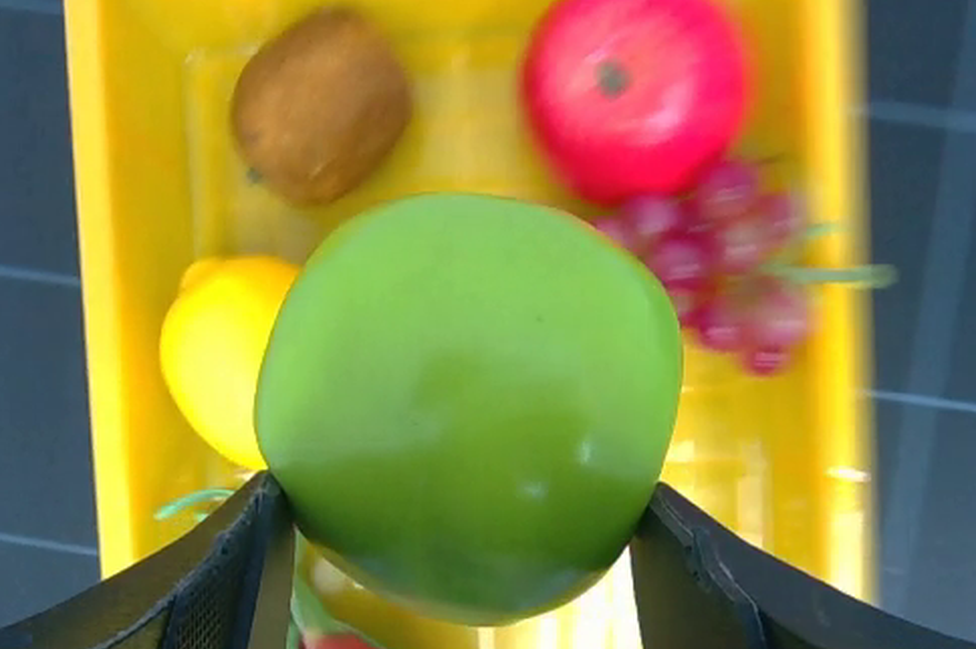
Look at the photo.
Input: Trading the positions of the lemon and the glossy green apple at <468, 404>, which of them, the glossy green apple at <468, 404> or the lemon, moves to the left? Format: JSON
Output: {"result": "the glossy green apple"}
Input: If the arm must grab whichever item is horizontally nearer the left edge of the image, which does it take, the glossy green apple at <468, 404> or the red apple at <636, 55>? Format: JSON
Output: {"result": "the glossy green apple"}
Input: Which way should the yellow tray at <807, 152> be pushed to move it toward the middle of the photo, left or right? Format: JSON
Output: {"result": "left"}
Input: A gripper sweeps horizontally across the image from the left edge to the right edge. Which does it pass first, the red apple at <636, 55> or the kiwi? Format: JSON
Output: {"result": "the kiwi"}
Input: With one ping from a sonar on the camera, would it pick up the echo off the lemon after the one off the glossy green apple at <468, 404>? Format: JSON
Output: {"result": "yes"}
Input: If this photo were turned upside down, which would then appear lower in it: the kiwi or the lemon? Format: JSON
Output: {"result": "the kiwi"}
